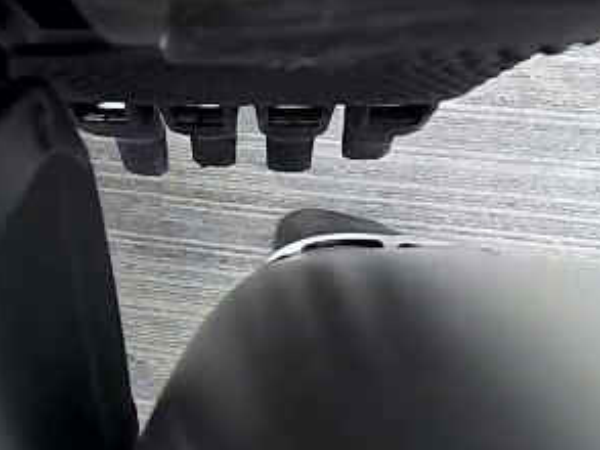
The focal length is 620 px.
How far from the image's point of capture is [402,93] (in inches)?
3.69

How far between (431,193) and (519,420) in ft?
1.93

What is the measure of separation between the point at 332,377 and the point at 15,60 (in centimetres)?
5.8

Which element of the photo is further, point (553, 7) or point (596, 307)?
point (596, 307)

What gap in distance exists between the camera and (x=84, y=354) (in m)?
0.07

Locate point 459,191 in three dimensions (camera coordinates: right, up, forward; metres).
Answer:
(0.163, 0.033, 0.659)

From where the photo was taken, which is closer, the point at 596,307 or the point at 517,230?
the point at 596,307

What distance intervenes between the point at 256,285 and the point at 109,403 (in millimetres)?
53

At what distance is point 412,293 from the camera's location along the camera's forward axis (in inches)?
4.57

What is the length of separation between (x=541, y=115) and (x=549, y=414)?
0.63 metres

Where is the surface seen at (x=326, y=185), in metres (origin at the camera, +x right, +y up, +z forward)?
(0.027, 0.041, 0.665)

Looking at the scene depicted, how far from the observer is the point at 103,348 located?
0.07 meters

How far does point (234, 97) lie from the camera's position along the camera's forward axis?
0.09 metres

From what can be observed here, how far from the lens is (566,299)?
0.13m

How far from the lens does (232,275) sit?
664mm

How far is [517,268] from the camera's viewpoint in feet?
0.47

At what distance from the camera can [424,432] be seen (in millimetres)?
79

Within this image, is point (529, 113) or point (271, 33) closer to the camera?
point (271, 33)

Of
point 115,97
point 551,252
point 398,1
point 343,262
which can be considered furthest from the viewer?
point 551,252

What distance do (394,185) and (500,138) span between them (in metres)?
0.12

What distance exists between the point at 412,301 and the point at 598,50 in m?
0.64

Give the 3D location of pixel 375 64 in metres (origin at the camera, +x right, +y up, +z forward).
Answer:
(0.009, 0.019, 0.078)

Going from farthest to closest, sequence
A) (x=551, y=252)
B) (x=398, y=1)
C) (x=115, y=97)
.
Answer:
(x=551, y=252), (x=115, y=97), (x=398, y=1)
